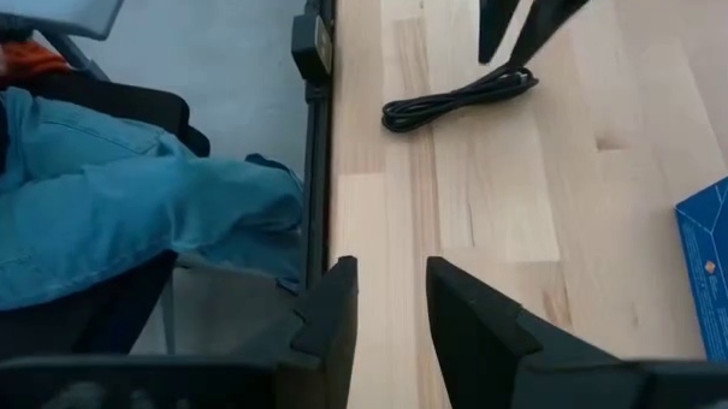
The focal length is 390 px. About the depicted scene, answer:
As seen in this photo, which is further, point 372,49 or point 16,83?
point 16,83

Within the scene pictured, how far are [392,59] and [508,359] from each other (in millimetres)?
365

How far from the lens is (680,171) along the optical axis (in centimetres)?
31.8

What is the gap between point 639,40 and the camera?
36.1 cm

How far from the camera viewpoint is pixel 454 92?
0.36 m

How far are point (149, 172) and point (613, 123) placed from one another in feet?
1.78

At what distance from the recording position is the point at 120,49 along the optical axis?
153.0 centimetres

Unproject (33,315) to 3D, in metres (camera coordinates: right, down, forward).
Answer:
(-0.446, 0.150, 0.517)

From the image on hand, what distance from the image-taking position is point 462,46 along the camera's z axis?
0.38 meters

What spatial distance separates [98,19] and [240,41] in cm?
92.3

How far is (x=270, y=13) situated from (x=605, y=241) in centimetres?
151.5

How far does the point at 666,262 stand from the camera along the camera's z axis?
298 mm

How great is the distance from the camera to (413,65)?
0.38 meters

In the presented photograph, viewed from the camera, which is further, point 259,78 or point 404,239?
point 259,78

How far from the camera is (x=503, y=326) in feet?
0.21

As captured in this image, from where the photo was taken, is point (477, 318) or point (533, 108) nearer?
point (477, 318)

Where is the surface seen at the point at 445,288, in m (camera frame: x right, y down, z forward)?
(0.018, 0.018, 0.086)
